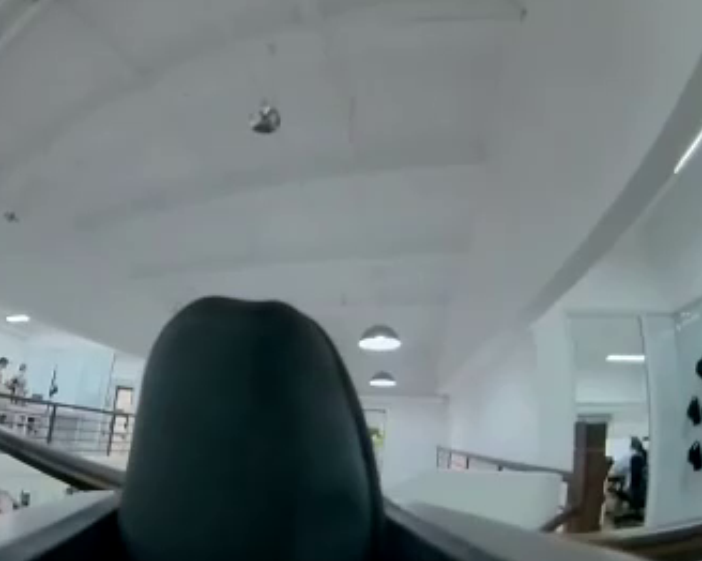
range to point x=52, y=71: 6.1 feet
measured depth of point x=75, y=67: 6.3 feet
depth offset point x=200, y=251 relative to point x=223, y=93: 7.0 feet
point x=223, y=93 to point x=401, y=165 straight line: 6.1 feet
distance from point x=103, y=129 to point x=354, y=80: 8.0 feet
